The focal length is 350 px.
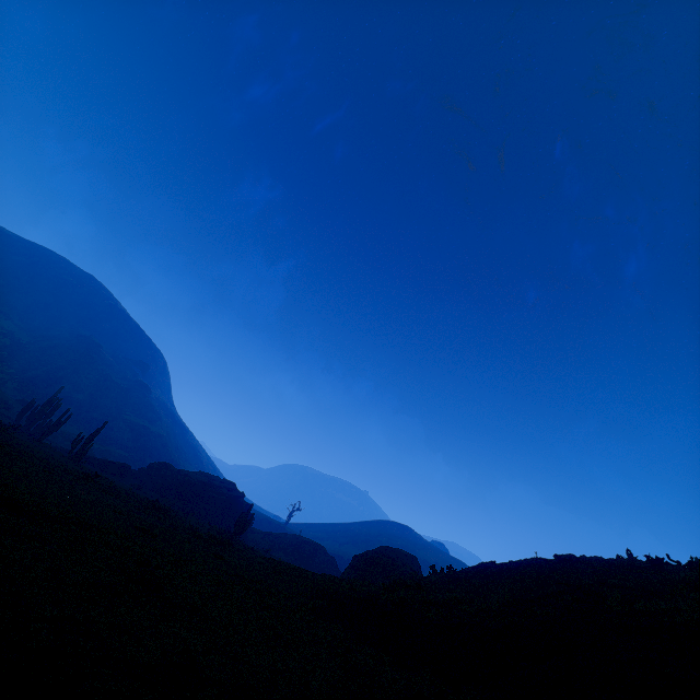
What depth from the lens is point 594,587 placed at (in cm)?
984

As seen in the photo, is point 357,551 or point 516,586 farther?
point 357,551

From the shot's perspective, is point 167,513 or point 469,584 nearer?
point 469,584

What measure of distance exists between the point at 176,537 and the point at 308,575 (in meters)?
4.86

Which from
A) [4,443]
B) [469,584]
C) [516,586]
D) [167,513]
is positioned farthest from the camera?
[167,513]

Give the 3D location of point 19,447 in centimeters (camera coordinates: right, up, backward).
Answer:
(-1671, -494, -1767)

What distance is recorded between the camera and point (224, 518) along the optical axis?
40.0 meters

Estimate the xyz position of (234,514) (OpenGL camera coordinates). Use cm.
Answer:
(-1300, -1855, -3944)

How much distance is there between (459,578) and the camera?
13047 millimetres

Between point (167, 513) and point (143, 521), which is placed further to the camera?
point (167, 513)

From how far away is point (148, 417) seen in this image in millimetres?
79688

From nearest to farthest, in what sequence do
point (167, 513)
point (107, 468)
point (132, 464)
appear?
point (167, 513)
point (107, 468)
point (132, 464)

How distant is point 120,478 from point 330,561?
28685mm

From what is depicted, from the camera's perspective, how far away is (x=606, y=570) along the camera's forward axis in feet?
37.2

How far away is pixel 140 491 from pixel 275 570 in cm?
2749

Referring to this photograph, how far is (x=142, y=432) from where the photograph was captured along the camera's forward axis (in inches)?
2785

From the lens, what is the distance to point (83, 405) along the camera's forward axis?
66.5 m

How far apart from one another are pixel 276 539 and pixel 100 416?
44.2m

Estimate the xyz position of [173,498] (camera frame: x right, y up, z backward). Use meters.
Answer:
(-18.75, -15.73, -37.16)

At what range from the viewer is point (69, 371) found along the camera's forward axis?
231 feet

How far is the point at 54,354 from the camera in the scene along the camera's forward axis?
71938 mm

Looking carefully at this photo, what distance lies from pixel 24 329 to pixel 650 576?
103498 mm

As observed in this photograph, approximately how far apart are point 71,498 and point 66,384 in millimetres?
73473
